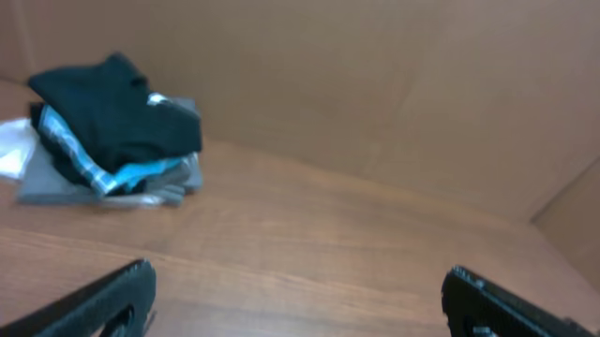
To line up with the dark cloth at (127, 131), the gripper must shift left.
